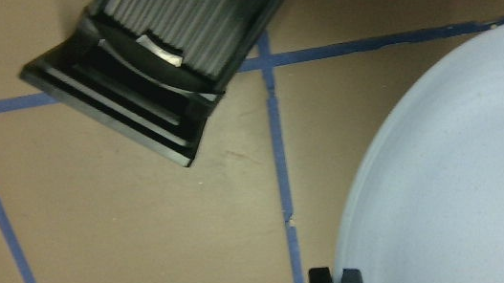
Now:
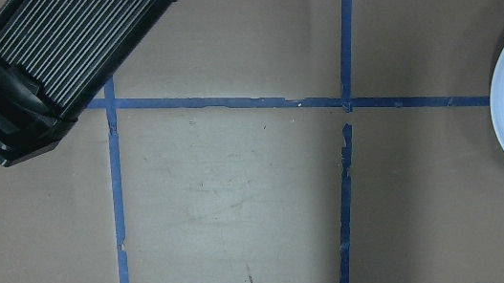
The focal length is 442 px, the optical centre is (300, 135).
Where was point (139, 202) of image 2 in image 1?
[301, 170]
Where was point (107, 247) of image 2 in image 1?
[271, 225]
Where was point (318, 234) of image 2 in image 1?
hidden
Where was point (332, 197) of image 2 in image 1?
hidden
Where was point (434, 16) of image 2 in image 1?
out of view
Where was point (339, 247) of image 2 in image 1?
hidden
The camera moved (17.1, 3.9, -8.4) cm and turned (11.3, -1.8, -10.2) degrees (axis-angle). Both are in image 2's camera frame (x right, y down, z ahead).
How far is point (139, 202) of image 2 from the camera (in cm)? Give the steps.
Same point in image 1: (301, 170)
Lens distortion: small
Corrected for the turn = (301, 170) rotated by (-11.3, 1.8, 10.2) degrees = (301, 261)
Parallax in x = 301 - 139 = 162 px
Pixels from centre = 301 - 300 = 1 px
Depth = (focal length * move right - pixels from centre * move ahead) / parallax = (442 * 17.1 - 1 * (-8.4)) / 162 = (7558.2 - (-8.4)) / 162 = 7566.6 / 162 = 46.7 cm
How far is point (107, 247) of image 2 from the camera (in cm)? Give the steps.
Same point in image 1: (271, 225)
Lens distortion: small
Corrected for the turn = (271, 225) rotated by (-11.3, 1.8, 10.2) degrees = (259, 314)
Parallax in x = 259 - 107 = 152 px
Pixels from centre = 259 - 300 = -41 px
Depth = (focal length * move right - pixels from centre * move ahead) / parallax = (442 * 17.1 - (-41) * (-8.4)) / 152 = (7558.2 - 344.4) / 152 = 7213.8 / 152 = 47.5 cm
